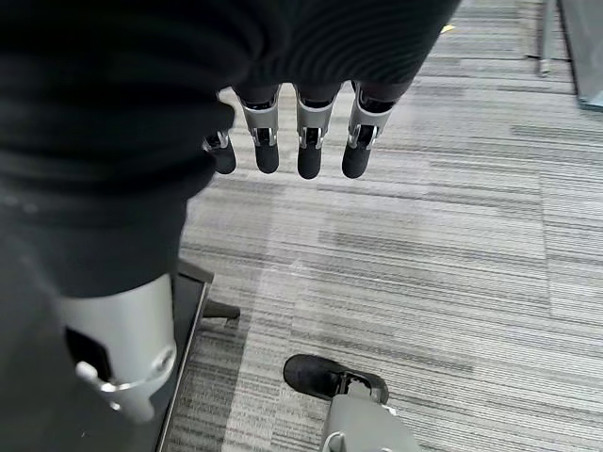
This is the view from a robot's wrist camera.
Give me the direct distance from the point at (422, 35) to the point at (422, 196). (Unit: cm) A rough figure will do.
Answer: about 63cm
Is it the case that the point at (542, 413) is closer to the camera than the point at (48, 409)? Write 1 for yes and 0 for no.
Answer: 0
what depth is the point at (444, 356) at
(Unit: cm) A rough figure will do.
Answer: about 54cm
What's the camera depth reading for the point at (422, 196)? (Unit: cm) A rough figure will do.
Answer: about 64cm
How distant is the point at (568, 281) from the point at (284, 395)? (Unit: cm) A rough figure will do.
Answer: about 57cm
